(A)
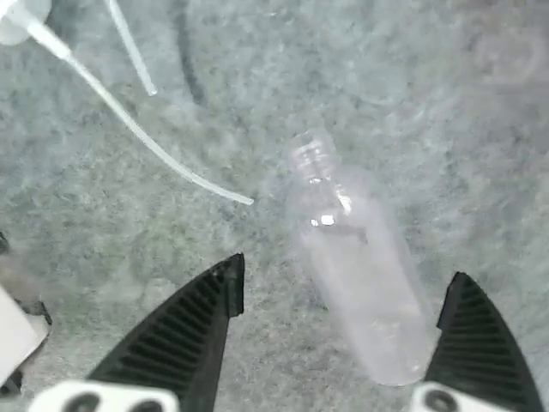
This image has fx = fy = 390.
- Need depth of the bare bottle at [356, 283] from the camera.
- 19.3 centimeters
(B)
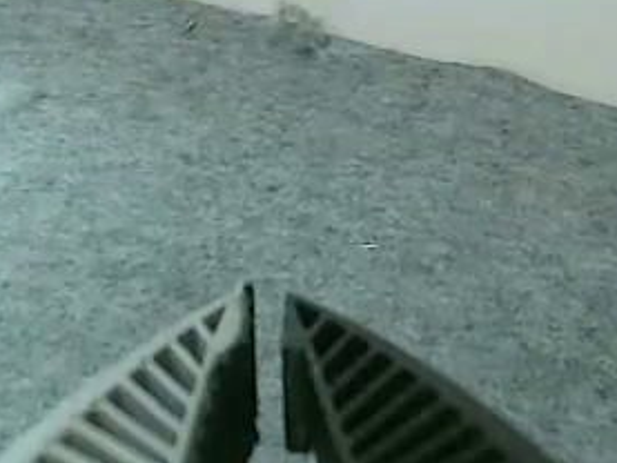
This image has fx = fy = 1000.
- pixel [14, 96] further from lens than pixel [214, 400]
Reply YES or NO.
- YES
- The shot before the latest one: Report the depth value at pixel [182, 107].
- 16.1 centimeters
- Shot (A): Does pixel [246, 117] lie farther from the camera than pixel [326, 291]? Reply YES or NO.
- NO
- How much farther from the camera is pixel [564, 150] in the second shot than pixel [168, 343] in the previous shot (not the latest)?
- 38.5 centimeters
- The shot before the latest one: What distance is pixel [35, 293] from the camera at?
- 19.6 centimeters
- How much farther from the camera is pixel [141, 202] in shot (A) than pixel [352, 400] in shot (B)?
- 6.9 centimeters
